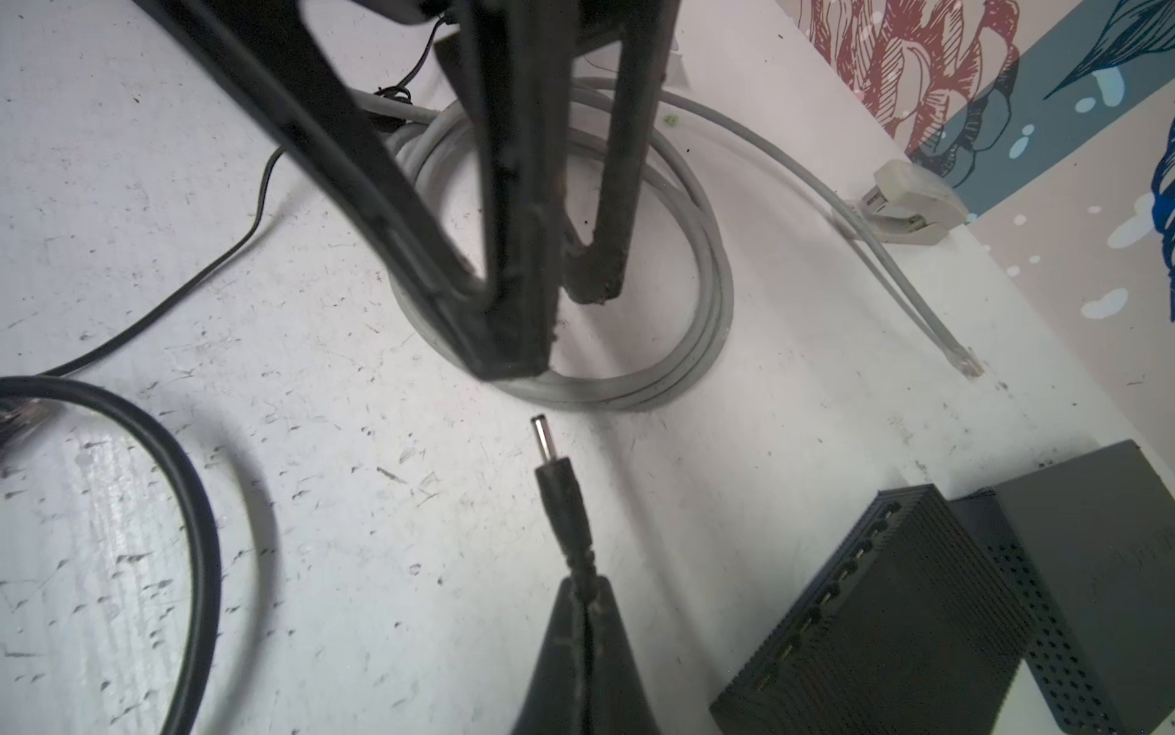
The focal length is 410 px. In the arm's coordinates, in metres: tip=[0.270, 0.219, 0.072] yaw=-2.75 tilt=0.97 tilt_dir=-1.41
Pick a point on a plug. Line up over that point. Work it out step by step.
Plug: at (559, 490)
Spot straight below the gripper: (523, 592)
Gap right in the image ≈ -0.012 m (as if seen from straight overhead; perspective puts the point's pixel right of the landing spot)
Gap up in the image ≈ 0.018 m
Image right, in the arm's axes = (cos(yaw), sin(yaw)) = (cos(-2.75), sin(-2.75)) = (-0.924, -0.382)
Image up, in the arm's axes = (-sin(yaw), cos(yaw)) = (0.382, -0.924)
Move = gap right × image right + gap up × image up = -0.012 × (-0.924, -0.382) + 0.018 × (0.382, -0.924) = (0.018, -0.012) m
Goal = tip + move = (0.270, 0.219) + (0.018, -0.012) = (0.288, 0.207) m
Length of the move = √(0.018² + (-0.012)²) = 0.022 m
Lined up to begin with (within 0.02 m)? 0.022 ≥ 0.02, so no
